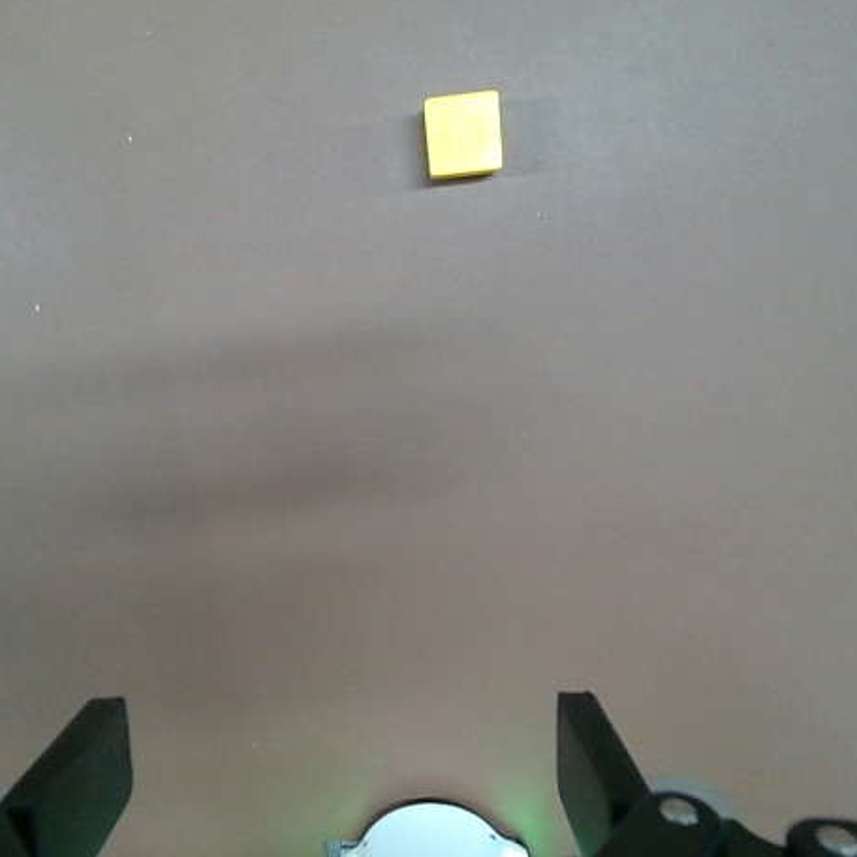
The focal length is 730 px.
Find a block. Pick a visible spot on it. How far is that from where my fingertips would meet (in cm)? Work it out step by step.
Where the fingertips would meet: at (344, 705), depth ≈ 16.4 cm
Block: at (465, 141), depth ≈ 49.0 cm
Ahead = object depth − fingertip depth = 49.0 − 16.4 = 32.6 cm
Right of the fingertips ≈ 6.0 cm
Down from the fingertips ≈ -26.2 cm
Total distance = √(ahead² + right² + down²) = √(32.6² + 6.0² + (-26.2)²) = 42.3 cm
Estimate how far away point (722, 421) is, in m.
0.581
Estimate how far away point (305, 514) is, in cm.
62.5
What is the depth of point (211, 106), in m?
0.536
